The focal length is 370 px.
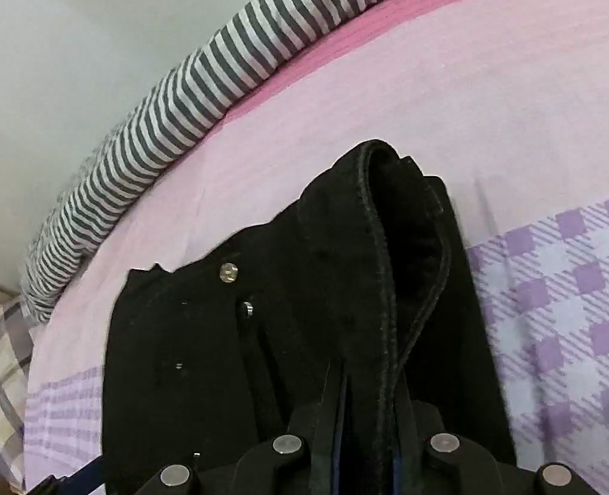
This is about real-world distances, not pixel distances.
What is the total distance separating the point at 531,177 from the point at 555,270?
48mm

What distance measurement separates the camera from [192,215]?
346mm

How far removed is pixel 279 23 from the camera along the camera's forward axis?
0.33 metres

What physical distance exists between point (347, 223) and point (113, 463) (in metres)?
0.26

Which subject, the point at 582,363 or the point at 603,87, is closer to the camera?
the point at 582,363

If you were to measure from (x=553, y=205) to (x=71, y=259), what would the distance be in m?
0.63

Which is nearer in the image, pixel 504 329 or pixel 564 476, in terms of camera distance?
pixel 564 476

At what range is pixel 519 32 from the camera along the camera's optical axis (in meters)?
0.19

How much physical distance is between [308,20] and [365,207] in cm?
31.4

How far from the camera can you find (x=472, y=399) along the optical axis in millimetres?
112

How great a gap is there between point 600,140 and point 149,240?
41.9 centimetres

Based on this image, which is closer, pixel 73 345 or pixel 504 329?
pixel 504 329

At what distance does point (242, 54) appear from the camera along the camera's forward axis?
352 mm

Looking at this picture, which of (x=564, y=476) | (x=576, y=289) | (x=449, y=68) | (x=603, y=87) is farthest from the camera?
(x=449, y=68)

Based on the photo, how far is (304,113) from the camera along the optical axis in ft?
0.97

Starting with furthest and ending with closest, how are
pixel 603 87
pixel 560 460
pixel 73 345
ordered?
pixel 73 345 → pixel 603 87 → pixel 560 460

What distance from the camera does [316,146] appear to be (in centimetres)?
26.2

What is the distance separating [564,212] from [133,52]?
570mm

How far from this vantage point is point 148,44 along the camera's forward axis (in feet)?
1.47

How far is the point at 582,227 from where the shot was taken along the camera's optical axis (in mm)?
119

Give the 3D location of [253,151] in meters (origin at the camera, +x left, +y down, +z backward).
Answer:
(0.047, -0.085, -0.321)

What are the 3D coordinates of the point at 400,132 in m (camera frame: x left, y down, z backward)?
(-0.057, -0.071, -0.213)

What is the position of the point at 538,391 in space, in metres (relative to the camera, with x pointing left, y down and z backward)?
(-0.082, 0.051, -0.105)
